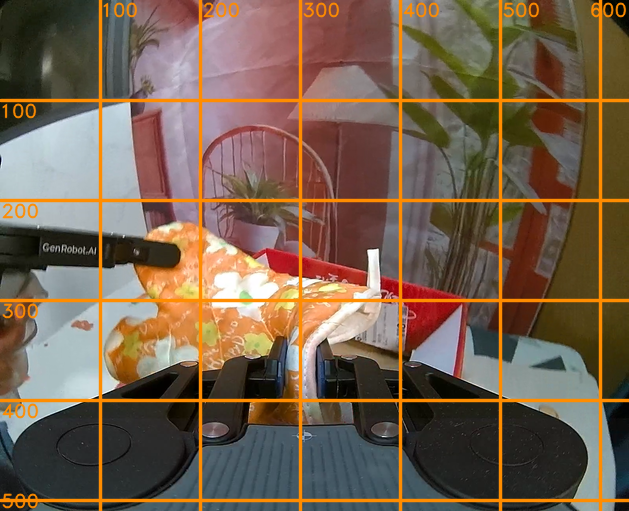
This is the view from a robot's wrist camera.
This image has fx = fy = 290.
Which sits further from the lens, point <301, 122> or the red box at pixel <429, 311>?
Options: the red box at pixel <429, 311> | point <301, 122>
point <301, 122>

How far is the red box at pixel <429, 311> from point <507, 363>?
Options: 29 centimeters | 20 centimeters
20 centimeters

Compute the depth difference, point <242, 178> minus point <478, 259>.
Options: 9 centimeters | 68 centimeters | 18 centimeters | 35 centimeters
18 centimeters

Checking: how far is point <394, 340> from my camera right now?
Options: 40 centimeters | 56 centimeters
40 centimeters

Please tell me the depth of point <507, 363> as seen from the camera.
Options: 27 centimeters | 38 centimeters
38 centimeters

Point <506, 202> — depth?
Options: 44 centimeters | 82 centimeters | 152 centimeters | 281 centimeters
44 centimeters

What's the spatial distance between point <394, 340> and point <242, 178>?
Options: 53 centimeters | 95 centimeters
53 centimeters

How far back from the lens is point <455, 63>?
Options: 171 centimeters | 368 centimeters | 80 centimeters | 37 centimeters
37 centimeters

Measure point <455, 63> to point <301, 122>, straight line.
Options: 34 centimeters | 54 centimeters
34 centimeters

